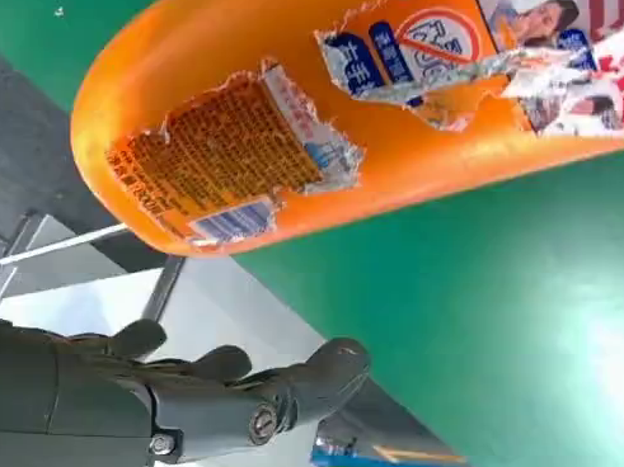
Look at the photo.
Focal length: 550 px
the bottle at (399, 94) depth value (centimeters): 12
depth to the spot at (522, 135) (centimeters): 12
